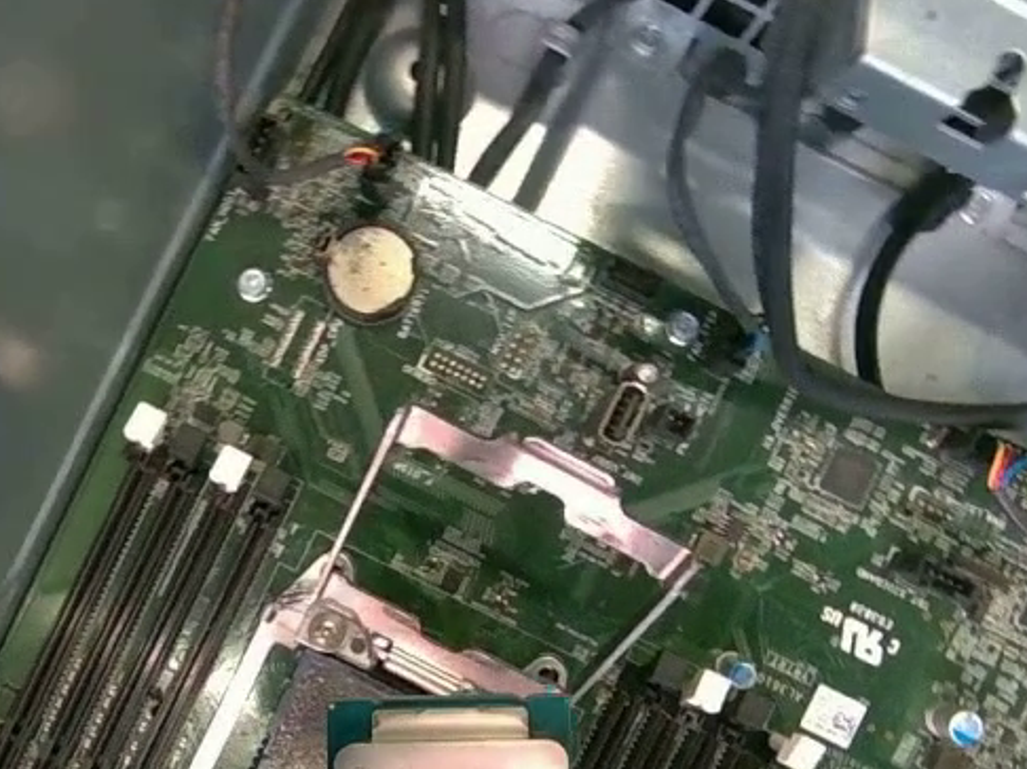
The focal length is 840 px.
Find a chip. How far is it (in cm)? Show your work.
Location: (850, 472)
Endpoints: (838, 497), (862, 450)
Size in the image = sqrt((862 - 838)^2 + (497 - 450)^2) = 53 px
Real size ≈ 1.3 cm
Depth = focal length * real size / size in the image = 840 * 1.3 / 53 = 20.6 cm
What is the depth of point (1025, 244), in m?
0.21
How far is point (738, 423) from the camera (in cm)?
19.8
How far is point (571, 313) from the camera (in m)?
0.20
